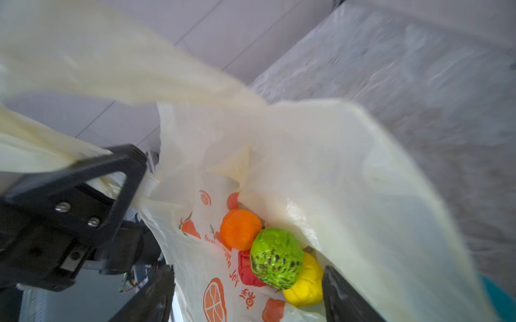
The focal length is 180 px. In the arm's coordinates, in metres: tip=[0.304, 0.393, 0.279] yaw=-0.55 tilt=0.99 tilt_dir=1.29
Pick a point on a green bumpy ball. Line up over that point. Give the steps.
Green bumpy ball: at (276, 258)
Spot straight below the gripper: (294, 269)
Offset right in the picture ≈ -0.018 m
Offset up in the picture ≈ 0.011 m
Picture right, in the arm's axes = (cos(yaw), sin(yaw)) = (cos(-0.55), sin(-0.55)) = (0.853, -0.523)
Picture up, in the arm's axes = (-sin(yaw), cos(yaw)) = (0.523, 0.853)
Move = offset right * picture right + offset up * picture up = -0.018 * (0.853, -0.523) + 0.011 * (0.523, 0.853) = (-0.010, 0.019) m
New position = tip + move = (0.304, 0.393) + (-0.010, 0.019) = (0.294, 0.412) m
Length of the move = sqrt((-0.010)^2 + 0.019^2) = 0.021 m
Lined up before moving (within 0.02 m)? 0.021 >= 0.02, so no
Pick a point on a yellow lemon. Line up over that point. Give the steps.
Yellow lemon: at (305, 281)
Spot straight below the gripper: (294, 269)
Offset right in the picture ≈ 0.008 m
Offset up in the picture ≈ -0.011 m
Picture right, in the arm's axes = (cos(yaw), sin(yaw)) = (cos(-0.55), sin(-0.55)) = (0.853, -0.523)
Picture up, in the arm's axes = (-sin(yaw), cos(yaw)) = (0.523, 0.853)
Move = offset right * picture right + offset up * picture up = 0.008 * (0.853, -0.523) + (-0.011) * (0.523, 0.853) = (0.001, -0.014) m
New position = tip + move = (0.304, 0.393) + (0.001, -0.014) = (0.305, 0.379) m
Length of the move = sqrt(0.001^2 + (-0.014)^2) = 0.014 m
Lined up before moving (within 0.02 m)? 0.014 < 0.02, so yes
